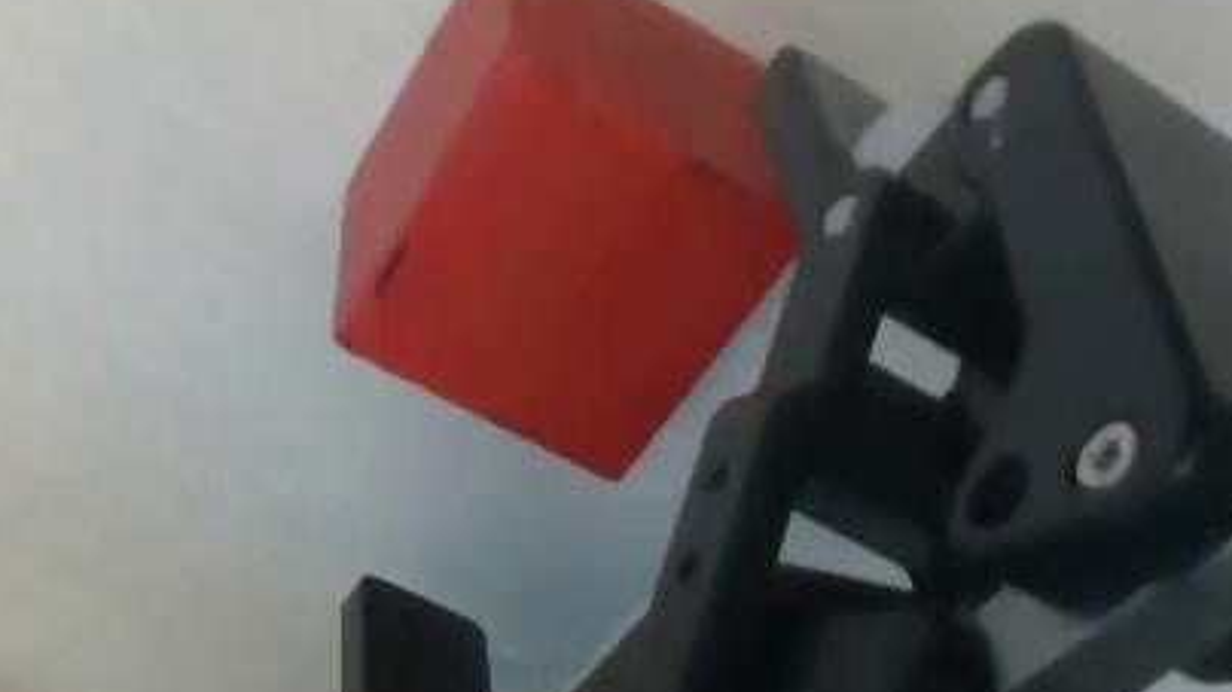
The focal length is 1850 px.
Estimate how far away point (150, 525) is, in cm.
34.2
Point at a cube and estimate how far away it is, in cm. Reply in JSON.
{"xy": [544, 227], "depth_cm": 24.8}
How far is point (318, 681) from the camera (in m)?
0.366
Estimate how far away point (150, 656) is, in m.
0.363
